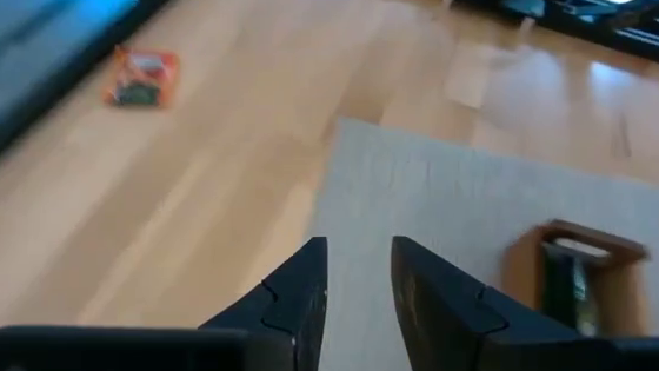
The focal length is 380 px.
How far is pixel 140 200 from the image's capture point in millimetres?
320

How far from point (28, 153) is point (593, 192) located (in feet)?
1.75

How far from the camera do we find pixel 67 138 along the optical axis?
34.4 cm

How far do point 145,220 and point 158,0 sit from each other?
0.940 ft

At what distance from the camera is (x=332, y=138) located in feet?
1.24

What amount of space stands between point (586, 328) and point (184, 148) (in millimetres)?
347

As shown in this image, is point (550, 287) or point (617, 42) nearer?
point (550, 287)

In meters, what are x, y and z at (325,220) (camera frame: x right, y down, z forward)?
(-0.004, 0.030, 0.329)

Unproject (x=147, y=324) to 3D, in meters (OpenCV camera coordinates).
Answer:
(-0.131, 0.100, 0.268)

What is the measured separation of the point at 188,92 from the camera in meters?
0.39

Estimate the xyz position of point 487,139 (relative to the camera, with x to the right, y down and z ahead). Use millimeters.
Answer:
(163, -47, 400)

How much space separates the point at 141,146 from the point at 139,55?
0.405 feet

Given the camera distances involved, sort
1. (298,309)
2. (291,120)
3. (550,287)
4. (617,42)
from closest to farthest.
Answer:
1. (298,309)
2. (550,287)
3. (291,120)
4. (617,42)

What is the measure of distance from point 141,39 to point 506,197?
1.387 feet

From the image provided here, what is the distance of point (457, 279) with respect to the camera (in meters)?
0.08

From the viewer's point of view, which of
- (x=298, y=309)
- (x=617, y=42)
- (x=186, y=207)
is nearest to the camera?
(x=298, y=309)

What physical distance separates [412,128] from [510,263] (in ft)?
0.53

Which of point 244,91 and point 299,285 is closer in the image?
point 299,285

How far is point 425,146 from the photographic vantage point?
386mm

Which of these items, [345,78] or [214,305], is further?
[345,78]

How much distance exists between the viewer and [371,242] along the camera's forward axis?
0.32m

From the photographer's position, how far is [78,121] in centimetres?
35.5

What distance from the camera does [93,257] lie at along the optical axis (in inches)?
11.37
